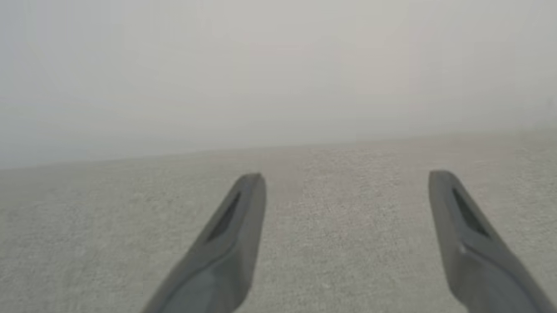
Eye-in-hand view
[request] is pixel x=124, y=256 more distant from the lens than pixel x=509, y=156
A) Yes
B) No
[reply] B) No
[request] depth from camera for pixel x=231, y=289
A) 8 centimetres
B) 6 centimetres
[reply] A) 8 centimetres
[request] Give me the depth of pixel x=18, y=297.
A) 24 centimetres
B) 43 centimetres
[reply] A) 24 centimetres
